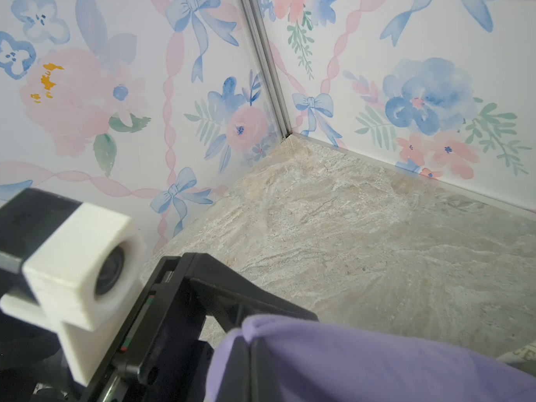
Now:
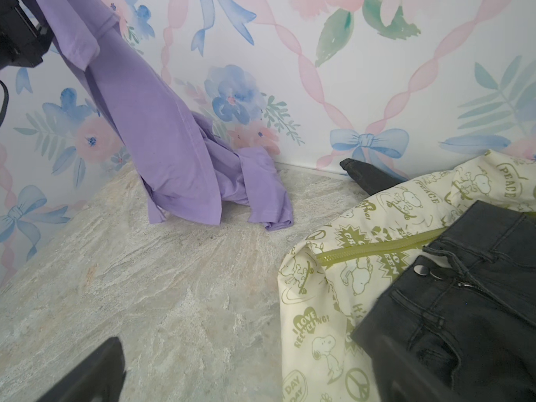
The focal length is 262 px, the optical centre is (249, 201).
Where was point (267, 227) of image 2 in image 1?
[447, 279]
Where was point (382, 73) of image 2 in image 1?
out of view
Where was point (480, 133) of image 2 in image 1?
out of view
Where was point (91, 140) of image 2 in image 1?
[240, 129]
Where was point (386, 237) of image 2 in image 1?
out of view
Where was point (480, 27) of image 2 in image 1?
out of view
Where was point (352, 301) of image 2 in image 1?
out of view
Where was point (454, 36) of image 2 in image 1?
out of view
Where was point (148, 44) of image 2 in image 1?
[323, 31]
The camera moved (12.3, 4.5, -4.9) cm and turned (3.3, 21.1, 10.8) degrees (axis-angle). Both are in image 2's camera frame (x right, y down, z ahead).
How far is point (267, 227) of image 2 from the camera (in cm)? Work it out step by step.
Same point in image 1: (447, 279)
Lens distortion: small
With the camera's turn undone = (447, 279) rotated by (-3.3, -21.1, -10.8) degrees = (336, 256)
Shift in x = 336 - 267 = 69 px
Pixels from centre = 336 - 249 = 87 px
Depth = (focal length × move right - pixels from centre × move ahead) / shift = (262 × 12.3 - 87 × (-4.9)) / 69 = (3222.6 - (-426.3)) / 69 = 3648.9 / 69 = 52.9 cm
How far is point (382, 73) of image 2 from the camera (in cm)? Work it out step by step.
Same point in image 1: out of view, so can't triangulate
Depth by eye ≈ 42.3 cm
